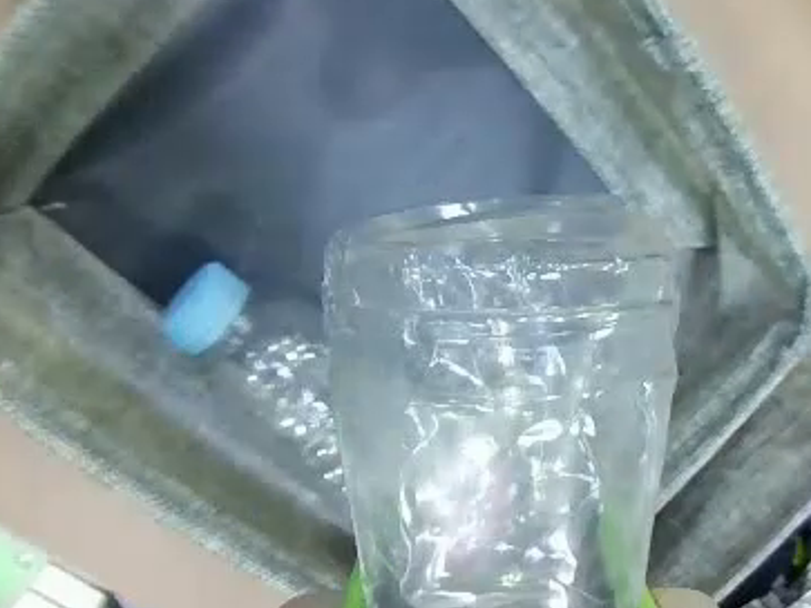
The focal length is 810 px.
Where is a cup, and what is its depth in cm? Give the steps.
Pixel: (494, 501)
Edges: (351, 518), (652, 504)
Apparent size = sqrt((652 - 351)**2 + (518 - 504)**2) = 301 px
True size ~ 4.2 cm
Distance = focal length * true size / apparent size = 810 * 4.2 / 301 = 11.3 cm
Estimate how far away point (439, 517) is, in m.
0.107
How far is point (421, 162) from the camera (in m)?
0.306
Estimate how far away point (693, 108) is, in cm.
25.9
